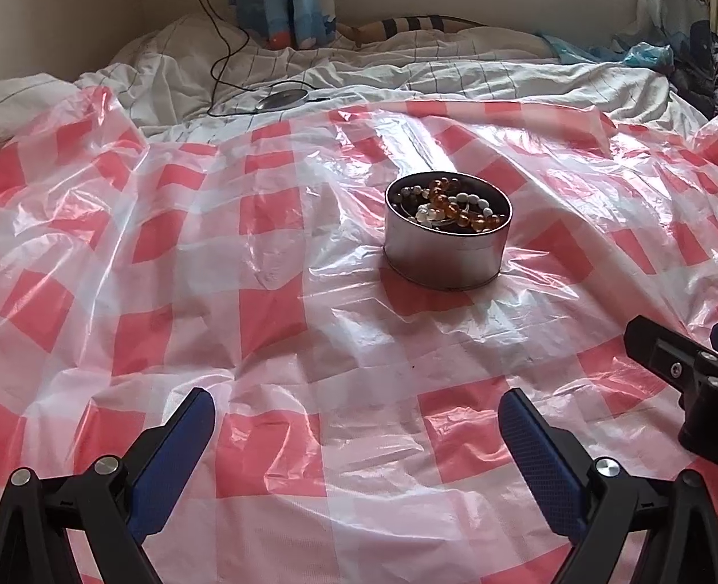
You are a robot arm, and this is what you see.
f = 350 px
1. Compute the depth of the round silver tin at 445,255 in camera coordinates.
0.230 meters
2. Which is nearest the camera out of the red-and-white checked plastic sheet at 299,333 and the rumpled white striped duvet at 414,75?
The red-and-white checked plastic sheet
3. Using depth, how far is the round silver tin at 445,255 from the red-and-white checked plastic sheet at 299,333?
0.108 meters
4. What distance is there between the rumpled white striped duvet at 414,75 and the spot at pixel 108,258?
0.658 meters
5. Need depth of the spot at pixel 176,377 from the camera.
0.208 meters
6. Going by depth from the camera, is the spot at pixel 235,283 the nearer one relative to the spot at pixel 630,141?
Yes
